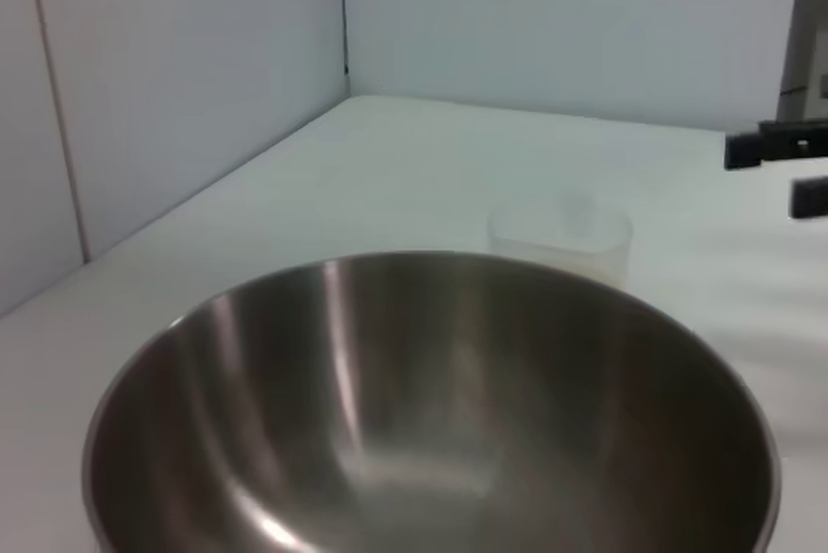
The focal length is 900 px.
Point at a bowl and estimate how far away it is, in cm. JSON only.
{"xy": [404, 400], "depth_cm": 40.4}
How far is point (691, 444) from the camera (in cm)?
32.9
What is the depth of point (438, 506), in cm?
37.8
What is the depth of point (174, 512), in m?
0.335
